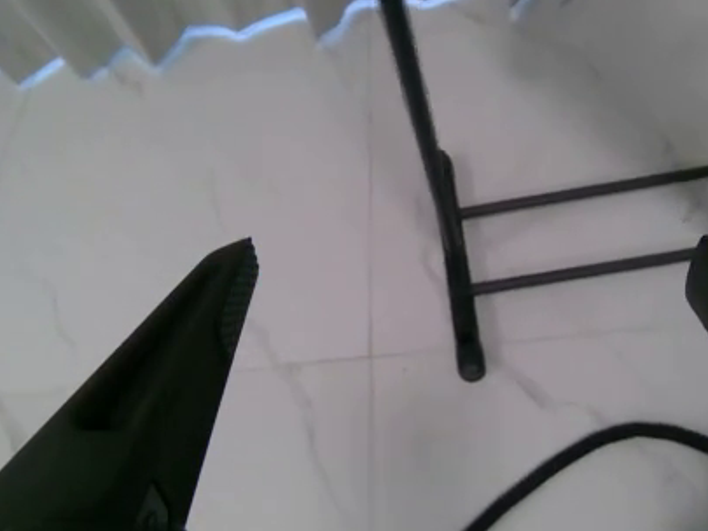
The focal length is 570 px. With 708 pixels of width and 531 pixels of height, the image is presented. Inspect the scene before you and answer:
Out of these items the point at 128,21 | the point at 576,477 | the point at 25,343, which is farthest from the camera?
the point at 128,21

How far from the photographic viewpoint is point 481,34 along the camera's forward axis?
1.151 m

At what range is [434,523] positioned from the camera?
73.1 cm

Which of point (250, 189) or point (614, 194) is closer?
point (614, 194)

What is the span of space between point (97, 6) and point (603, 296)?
3.814 ft

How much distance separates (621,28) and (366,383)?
845 millimetres

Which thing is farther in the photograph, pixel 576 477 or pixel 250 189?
pixel 250 189

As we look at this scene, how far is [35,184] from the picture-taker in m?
1.241

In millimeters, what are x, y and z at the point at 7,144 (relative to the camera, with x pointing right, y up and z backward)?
(-739, 262, -1327)

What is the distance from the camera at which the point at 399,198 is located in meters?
0.998

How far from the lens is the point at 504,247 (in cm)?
89.7

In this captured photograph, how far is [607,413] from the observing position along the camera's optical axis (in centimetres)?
73.5

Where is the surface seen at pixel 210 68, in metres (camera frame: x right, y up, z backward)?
(-0.308, 0.430, -1.296)

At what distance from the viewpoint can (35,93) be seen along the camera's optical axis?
139.6 centimetres

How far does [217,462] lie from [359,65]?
80.7 cm

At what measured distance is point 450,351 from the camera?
2.747 ft

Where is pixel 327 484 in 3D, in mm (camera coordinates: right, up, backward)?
(-34, -303, -793)

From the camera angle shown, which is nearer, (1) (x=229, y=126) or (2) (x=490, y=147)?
(2) (x=490, y=147)

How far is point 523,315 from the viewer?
32.83 inches

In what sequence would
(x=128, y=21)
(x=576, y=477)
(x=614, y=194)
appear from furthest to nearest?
(x=128, y=21), (x=614, y=194), (x=576, y=477)

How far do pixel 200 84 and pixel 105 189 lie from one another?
301mm

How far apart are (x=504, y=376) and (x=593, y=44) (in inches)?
27.33

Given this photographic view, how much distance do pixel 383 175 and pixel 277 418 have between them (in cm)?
45.6
